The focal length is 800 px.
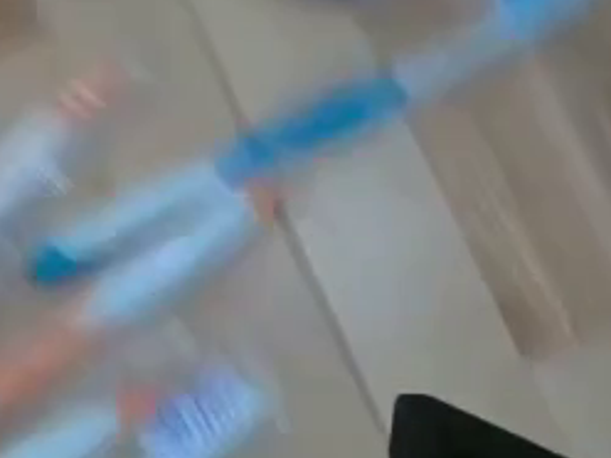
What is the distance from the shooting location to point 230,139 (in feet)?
0.785

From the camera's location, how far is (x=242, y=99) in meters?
0.243

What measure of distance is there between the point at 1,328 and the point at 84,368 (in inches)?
1.04

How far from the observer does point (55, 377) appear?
0.214 meters

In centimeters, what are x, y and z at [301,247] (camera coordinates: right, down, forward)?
(-0.2, 0.5, 23.7)

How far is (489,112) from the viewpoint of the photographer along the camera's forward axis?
0.257 m

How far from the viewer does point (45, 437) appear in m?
0.209

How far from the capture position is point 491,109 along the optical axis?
0.257 m

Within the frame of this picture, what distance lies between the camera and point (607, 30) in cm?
26.9

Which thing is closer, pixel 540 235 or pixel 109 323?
pixel 109 323

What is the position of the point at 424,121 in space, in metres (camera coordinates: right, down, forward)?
(0.033, -0.031, 0.252)

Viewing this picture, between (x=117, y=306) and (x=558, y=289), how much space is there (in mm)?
125

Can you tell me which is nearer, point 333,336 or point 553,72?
point 333,336

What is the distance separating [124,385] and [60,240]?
0.046 meters

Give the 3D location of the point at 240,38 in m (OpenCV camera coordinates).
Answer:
(-0.021, -0.057, 0.247)

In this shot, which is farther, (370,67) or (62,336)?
(370,67)

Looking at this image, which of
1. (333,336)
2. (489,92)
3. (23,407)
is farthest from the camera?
(489,92)

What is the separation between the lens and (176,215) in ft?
0.755

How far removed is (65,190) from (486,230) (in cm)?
12.2

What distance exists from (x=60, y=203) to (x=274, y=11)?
87 mm

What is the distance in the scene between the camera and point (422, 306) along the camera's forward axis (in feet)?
0.786

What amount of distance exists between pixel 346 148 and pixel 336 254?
0.032m

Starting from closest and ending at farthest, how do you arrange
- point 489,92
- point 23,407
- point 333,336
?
1. point 23,407
2. point 333,336
3. point 489,92
